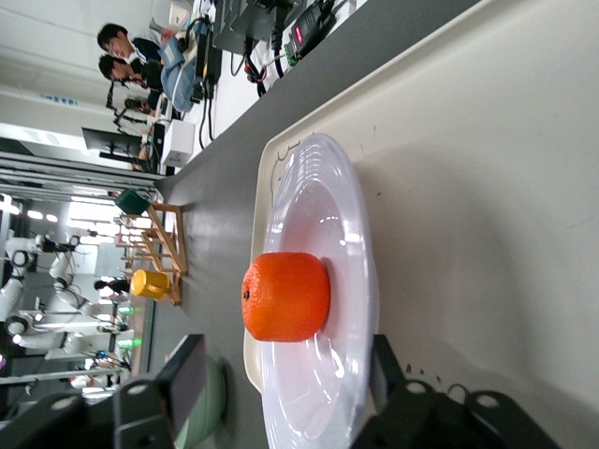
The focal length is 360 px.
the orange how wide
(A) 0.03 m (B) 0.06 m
B
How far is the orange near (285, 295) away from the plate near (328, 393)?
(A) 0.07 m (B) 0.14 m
A
